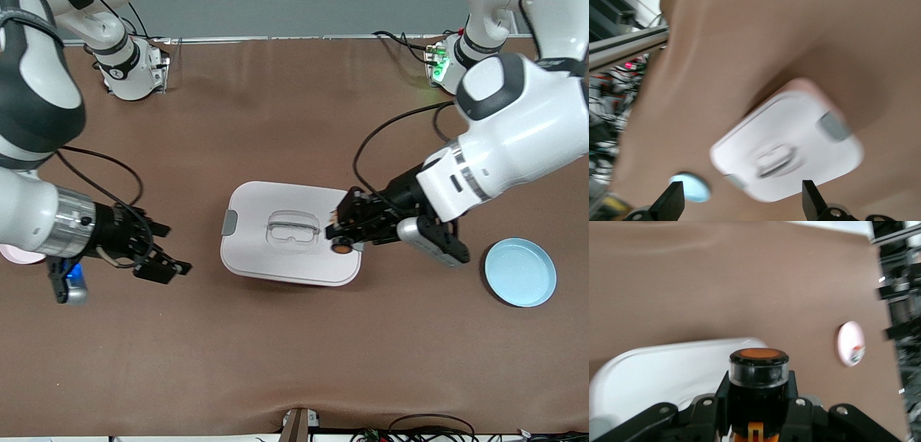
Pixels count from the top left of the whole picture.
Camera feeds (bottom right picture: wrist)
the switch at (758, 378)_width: 0.03 m
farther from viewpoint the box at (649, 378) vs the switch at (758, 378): the box
